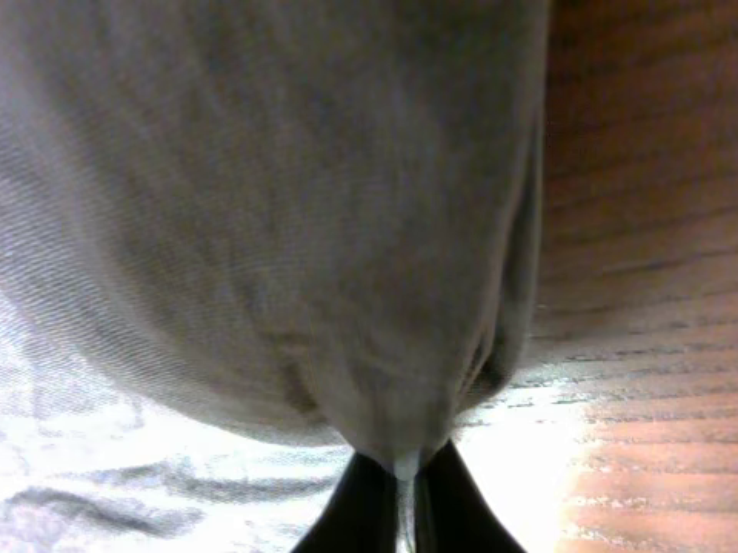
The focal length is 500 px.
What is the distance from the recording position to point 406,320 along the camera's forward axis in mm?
74

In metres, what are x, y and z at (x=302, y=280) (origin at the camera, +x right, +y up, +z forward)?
(-0.010, -0.001, 0.074)

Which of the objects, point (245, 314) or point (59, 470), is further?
point (59, 470)

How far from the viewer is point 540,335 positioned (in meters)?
0.075

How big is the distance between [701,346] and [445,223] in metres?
0.042

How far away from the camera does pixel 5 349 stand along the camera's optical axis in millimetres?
102

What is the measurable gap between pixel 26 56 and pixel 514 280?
2.70 inches

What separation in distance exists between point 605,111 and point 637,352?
38mm

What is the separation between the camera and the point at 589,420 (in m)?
0.083

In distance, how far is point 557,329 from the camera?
0.242 feet

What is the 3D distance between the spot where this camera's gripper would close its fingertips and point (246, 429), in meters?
0.032

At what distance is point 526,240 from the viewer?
0.214 ft

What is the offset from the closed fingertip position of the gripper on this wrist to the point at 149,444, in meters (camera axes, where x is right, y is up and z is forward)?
(-0.055, -0.003, 0.020)

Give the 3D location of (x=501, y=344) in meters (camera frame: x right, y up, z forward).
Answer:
(0.021, -0.011, 0.077)

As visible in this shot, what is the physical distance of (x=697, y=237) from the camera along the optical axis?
0.060 metres

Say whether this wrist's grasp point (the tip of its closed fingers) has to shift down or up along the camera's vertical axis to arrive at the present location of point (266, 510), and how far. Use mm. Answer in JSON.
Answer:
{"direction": "down", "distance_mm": 23}

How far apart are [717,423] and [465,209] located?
0.056m

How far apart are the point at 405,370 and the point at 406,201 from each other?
0.029 metres

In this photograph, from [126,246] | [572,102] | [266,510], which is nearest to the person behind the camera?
[572,102]

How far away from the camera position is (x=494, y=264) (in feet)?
0.220

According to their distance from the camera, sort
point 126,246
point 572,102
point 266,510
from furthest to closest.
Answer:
point 266,510 > point 126,246 > point 572,102

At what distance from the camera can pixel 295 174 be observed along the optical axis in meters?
0.065

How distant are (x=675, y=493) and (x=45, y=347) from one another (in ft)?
0.400

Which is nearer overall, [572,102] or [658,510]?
[572,102]

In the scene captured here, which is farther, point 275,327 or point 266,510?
point 266,510

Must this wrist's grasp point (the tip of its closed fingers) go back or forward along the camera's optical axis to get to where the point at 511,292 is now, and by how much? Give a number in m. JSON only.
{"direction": "back", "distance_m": 0.024}

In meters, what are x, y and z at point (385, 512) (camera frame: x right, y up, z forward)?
(0.002, -0.030, 0.063)
